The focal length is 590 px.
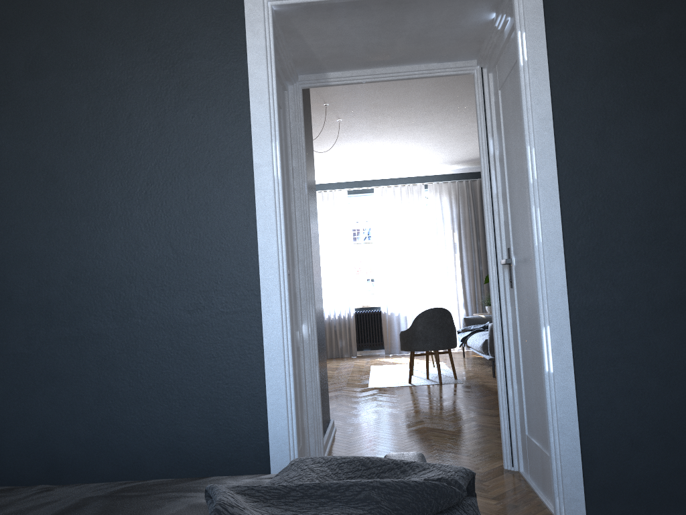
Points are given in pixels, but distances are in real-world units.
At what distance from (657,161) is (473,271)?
24.5 ft

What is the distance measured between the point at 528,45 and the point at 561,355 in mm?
1200

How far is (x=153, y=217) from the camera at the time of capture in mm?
2399

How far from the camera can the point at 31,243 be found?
7.96 ft

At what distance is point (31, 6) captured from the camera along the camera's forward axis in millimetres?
2477

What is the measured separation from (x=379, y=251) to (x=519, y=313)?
270 inches

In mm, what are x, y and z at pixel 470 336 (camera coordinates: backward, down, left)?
(-7824, 921, -1681)

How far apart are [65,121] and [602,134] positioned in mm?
2152

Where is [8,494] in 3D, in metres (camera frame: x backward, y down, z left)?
(-1.29, 0.49, 0.72)

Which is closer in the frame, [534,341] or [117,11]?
[117,11]

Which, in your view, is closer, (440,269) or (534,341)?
(534,341)

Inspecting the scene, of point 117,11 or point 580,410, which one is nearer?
point 580,410

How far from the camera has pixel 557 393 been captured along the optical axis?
2.24 metres

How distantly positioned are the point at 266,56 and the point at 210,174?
0.52 metres

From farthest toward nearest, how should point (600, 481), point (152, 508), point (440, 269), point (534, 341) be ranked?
point (440, 269) > point (534, 341) > point (600, 481) > point (152, 508)

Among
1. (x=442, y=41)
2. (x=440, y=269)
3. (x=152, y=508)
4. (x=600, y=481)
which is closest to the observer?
(x=152, y=508)

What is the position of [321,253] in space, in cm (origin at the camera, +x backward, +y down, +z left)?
(-985, -23, 36)

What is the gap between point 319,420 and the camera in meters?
3.26

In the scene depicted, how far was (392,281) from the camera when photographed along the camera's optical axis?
384 inches

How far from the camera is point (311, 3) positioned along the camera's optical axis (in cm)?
242

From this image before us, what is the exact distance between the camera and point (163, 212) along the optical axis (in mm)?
2398

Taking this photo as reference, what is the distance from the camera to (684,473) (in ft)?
7.30

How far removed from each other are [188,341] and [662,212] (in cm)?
191
